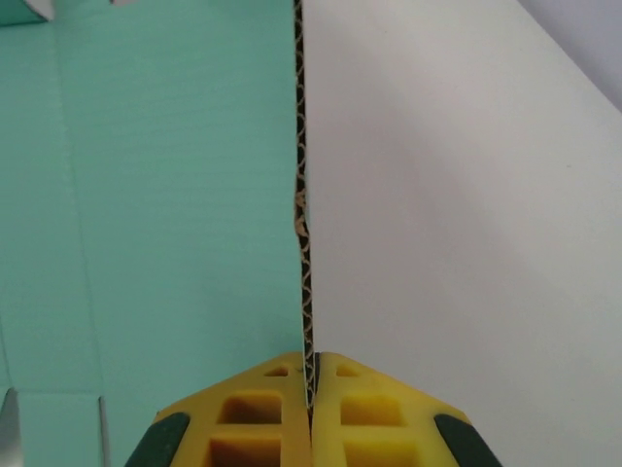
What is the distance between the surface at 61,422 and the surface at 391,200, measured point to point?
about 219 millimetres
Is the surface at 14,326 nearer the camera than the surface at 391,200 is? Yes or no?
yes
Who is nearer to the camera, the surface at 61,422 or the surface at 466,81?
the surface at 61,422
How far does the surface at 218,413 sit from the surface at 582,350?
about 281 millimetres
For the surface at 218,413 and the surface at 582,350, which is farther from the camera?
the surface at 582,350
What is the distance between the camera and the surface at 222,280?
about 116 millimetres
